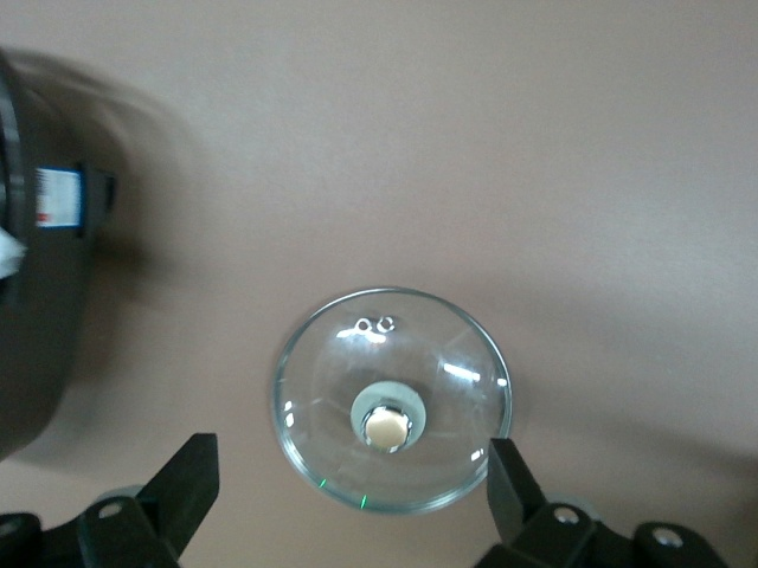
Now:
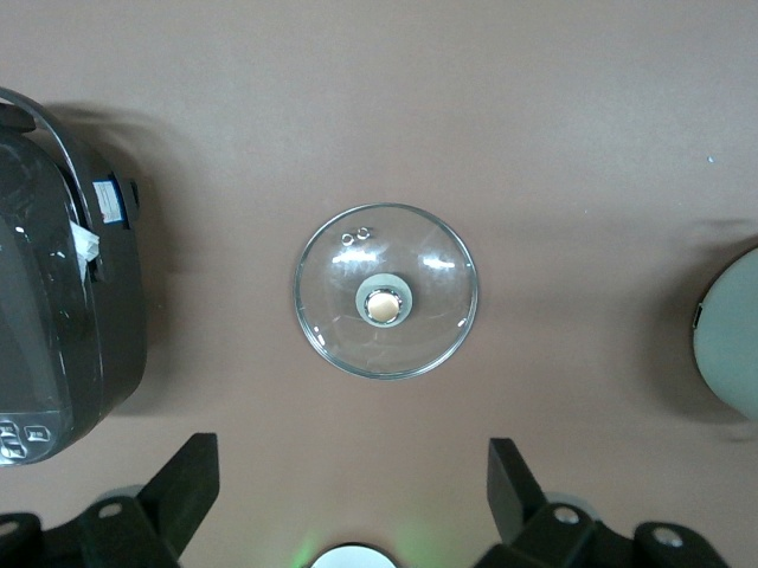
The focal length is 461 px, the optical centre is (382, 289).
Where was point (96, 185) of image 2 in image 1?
[50, 173]
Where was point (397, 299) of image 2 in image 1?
[406, 422]
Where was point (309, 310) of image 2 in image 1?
[289, 400]
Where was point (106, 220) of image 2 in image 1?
[48, 223]
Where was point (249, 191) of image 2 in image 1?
[257, 229]
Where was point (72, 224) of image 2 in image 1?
out of view
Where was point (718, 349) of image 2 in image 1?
out of view
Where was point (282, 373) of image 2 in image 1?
[232, 464]
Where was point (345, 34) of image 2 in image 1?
[433, 74]
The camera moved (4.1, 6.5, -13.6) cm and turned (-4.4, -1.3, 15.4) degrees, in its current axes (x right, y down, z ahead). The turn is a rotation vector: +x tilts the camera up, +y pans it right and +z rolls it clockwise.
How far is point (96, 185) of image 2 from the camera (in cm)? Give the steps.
In image 1: (50, 173)
Lens distortion: small
Corrected for the turn = (50, 173) rotated by (4.4, 1.3, -15.4) degrees = (37, 229)
Disparity in x = 37 - 96 = -59 px
Pixels from centre = 37 - 382 = -345 px
Depth = (focal length × move right - pixels from centre × move ahead) / disparity = (461 × 4.1 - (-345) × (-13.6)) / (-59) = (1890.1 - 4692) / (-59) = -2801.9 / (-59) = 47.5 cm
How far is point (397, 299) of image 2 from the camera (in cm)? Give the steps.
In image 1: (406, 422)
Lens distortion: small
Corrected for the turn = (406, 422) rotated by (4.4, 1.3, -15.4) degrees = (445, 373)
Disparity in y = 373 - 299 = 74 px
Pixels from centre = 373 - 289 = 84 px
Depth = (focal length × move down - pixels from centre × move ahead) / disparity = (461 × 6.5 - 84 × (-13.6)) / 74 = (2996.5 - (-1142.4)) / 74 = 4138.9 / 74 = 55.9 cm
